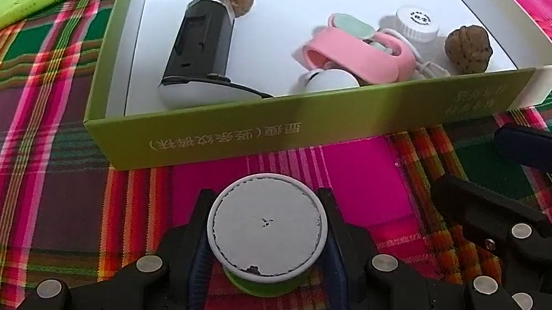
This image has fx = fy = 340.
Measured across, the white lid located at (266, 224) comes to 1.3 inches.
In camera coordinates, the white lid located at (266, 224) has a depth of 3.7 inches.
